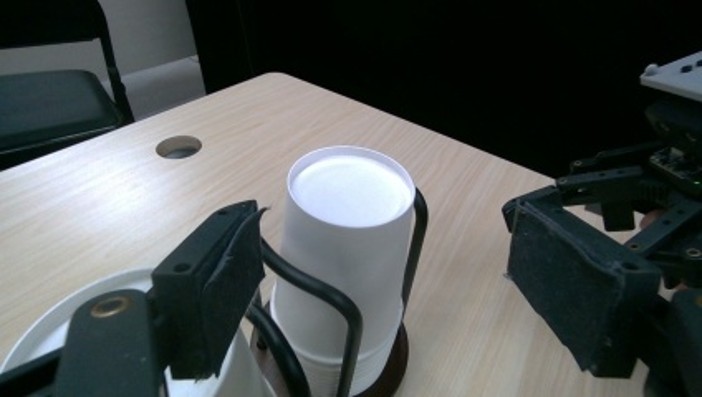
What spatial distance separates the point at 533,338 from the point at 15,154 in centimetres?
102.7

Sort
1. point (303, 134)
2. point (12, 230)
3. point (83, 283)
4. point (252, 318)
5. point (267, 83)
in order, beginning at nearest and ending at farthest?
point (252, 318) < point (83, 283) < point (12, 230) < point (303, 134) < point (267, 83)

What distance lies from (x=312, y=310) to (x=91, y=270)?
0.22 m

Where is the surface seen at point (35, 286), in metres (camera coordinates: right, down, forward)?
(-0.235, 0.066, 0.265)

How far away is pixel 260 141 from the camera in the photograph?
0.44m

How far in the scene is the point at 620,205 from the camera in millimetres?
238

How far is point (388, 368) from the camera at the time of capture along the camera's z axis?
235 mm

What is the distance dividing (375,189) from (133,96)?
5.757 feet

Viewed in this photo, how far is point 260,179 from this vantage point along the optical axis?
38.7cm

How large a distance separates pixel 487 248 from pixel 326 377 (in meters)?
0.21

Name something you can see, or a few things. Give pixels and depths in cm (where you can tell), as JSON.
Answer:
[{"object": "wooden table", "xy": [125, 199], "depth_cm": 34.4}, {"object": "black wire holder", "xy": [340, 298]}]

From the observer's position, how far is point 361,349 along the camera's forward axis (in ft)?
0.62

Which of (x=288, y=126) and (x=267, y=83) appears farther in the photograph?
(x=267, y=83)

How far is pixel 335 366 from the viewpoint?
0.603ft

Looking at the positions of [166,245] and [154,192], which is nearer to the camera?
[166,245]

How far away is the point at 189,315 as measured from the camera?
0.215 feet

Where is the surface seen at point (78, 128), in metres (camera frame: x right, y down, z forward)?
(-0.645, -0.167, 0.842)

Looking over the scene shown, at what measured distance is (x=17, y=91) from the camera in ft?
2.98
